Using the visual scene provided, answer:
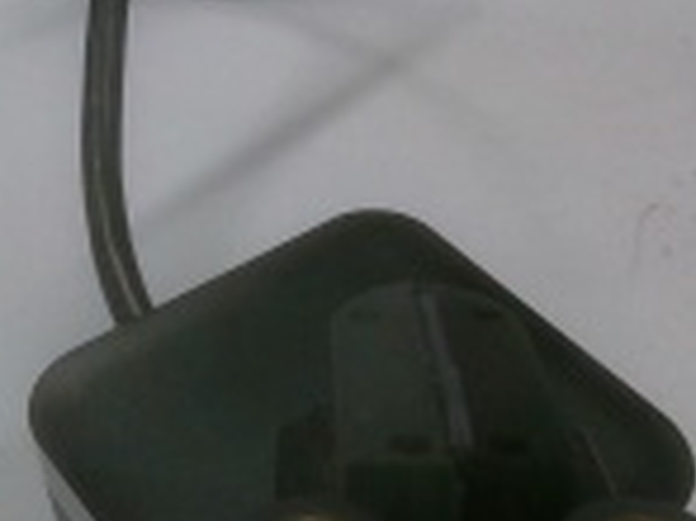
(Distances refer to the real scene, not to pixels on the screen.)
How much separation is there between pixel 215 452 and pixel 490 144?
0.155m

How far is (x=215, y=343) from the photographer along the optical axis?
0.122 metres

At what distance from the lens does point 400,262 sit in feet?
0.414

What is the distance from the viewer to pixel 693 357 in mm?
203

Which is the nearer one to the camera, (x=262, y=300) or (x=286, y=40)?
(x=262, y=300)

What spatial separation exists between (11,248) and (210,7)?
0.105m

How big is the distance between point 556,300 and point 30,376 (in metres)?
0.105

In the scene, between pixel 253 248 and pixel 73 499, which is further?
pixel 253 248

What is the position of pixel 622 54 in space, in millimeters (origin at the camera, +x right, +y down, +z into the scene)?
(74, -55, 281)

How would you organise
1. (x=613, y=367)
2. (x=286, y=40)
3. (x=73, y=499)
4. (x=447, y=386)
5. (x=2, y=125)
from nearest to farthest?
(x=447, y=386)
(x=73, y=499)
(x=613, y=367)
(x=2, y=125)
(x=286, y=40)

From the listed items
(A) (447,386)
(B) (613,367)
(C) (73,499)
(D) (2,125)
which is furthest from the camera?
(D) (2,125)

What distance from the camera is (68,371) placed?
4.66 inches

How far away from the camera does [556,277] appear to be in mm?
218

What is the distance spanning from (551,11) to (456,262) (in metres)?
0.188

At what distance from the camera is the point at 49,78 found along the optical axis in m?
0.259

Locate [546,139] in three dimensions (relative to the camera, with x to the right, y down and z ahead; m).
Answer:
(0.048, -0.029, 0.252)

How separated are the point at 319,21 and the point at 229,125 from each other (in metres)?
0.054

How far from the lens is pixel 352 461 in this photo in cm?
7.8

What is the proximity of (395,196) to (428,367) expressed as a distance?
14.5 cm

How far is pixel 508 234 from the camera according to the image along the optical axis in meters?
0.227

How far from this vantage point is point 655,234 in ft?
0.753

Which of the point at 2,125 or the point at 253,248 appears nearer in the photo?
the point at 253,248

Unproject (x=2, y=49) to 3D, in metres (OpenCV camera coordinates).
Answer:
(-0.090, -0.055, 0.267)
